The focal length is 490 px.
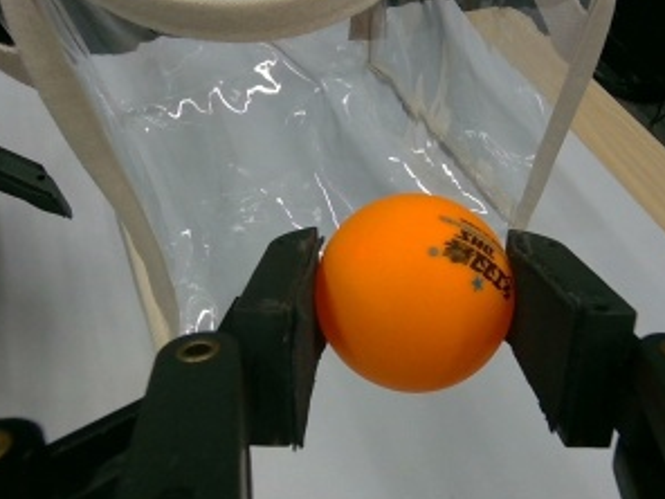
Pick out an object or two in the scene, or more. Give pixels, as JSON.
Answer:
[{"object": "orange ball", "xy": [414, 293]}]

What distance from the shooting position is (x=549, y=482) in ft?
0.80

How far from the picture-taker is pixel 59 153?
35.4 cm

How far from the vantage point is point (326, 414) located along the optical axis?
262 millimetres

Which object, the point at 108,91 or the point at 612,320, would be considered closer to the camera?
the point at 612,320

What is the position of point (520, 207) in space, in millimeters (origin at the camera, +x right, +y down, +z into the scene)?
(124, -27, 314)

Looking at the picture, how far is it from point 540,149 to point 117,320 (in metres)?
0.25

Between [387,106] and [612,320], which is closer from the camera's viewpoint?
[612,320]

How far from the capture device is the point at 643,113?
1375 mm

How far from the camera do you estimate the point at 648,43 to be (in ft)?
4.37

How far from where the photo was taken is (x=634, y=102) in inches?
55.15

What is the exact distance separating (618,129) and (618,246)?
16.2 centimetres

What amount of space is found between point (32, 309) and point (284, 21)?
253 millimetres

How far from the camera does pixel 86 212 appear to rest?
1.078 feet

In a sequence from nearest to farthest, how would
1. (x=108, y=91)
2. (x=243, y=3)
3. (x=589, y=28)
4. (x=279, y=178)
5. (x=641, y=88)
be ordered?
(x=243, y=3) → (x=589, y=28) → (x=279, y=178) → (x=108, y=91) → (x=641, y=88)

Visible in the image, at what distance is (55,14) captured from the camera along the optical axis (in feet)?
0.41

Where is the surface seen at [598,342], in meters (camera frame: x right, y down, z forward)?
(0.039, 0.014, 0.068)

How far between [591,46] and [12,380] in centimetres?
32.1
